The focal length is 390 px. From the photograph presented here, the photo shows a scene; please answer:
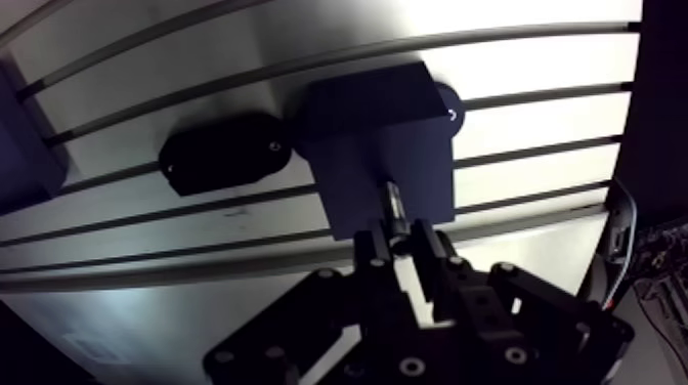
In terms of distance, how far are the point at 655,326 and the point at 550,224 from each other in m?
2.089

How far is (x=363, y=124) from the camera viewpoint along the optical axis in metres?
0.193

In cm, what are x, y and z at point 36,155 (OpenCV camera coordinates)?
(-23.9, -3.4, 25.4)

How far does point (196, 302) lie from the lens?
1.282ft

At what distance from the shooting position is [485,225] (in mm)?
332

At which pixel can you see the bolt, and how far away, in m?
[392,203], 0.191 m

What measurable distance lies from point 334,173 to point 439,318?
9.7 centimetres

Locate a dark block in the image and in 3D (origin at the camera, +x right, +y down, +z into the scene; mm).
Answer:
(374, 133), at (22, -31, 190)

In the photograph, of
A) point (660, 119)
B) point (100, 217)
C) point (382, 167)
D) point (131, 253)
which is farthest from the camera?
point (660, 119)

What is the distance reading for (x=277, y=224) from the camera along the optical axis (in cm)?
33.0

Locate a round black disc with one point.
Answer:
[452,109]

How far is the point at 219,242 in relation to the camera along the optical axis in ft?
1.140

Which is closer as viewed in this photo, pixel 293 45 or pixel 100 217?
pixel 293 45

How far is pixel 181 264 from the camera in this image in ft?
1.224

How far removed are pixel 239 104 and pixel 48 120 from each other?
0.168 m

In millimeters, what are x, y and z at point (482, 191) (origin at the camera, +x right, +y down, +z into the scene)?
(126, -4, 305)

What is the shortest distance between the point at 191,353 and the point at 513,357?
0.498 metres

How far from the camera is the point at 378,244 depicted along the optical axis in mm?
154

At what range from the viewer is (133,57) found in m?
0.230

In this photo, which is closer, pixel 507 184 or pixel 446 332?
pixel 446 332
